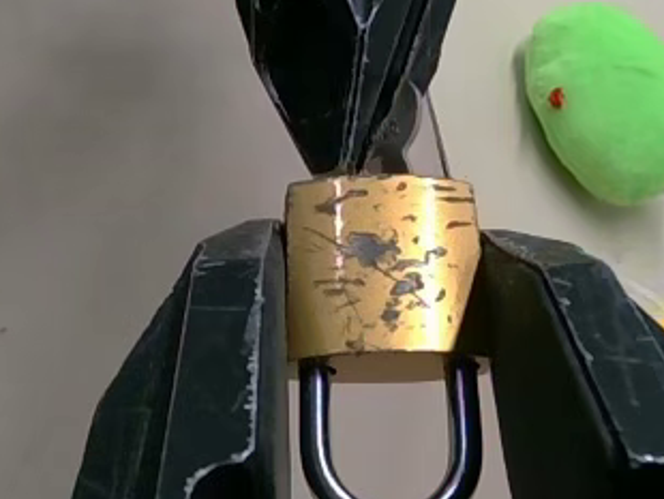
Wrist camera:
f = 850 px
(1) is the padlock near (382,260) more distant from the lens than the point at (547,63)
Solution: No.
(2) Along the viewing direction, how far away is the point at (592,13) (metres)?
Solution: ~0.359 m.
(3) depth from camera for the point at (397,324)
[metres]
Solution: ~0.091 m.
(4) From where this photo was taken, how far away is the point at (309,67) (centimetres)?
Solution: ~11.5 cm.
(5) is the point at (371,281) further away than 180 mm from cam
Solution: No.
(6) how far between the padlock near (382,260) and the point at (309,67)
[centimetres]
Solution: ~3.5 cm.
